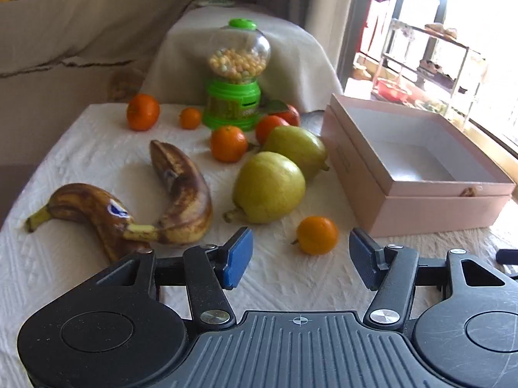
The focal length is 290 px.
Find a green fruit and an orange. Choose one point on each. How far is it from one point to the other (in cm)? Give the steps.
Green fruit: at (295, 143), depth: about 29.0 cm
Orange: at (143, 108), depth: about 32.2 cm
Difference across the image: about 19.9 cm
Depth difference = 32.2 - 29.0 = 3.2 cm
Total distance = sqrt(difference across the image^2 + depth difference^2) = sqrt(19.9^2 + 3.2^2) = 20.2 cm
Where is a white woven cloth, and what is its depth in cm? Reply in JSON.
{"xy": [70, 249], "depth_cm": 17.4}
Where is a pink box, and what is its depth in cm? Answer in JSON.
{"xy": [404, 166], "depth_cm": 39.3}
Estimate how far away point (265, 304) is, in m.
0.19
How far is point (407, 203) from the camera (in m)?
0.24
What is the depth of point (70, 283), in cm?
15.0
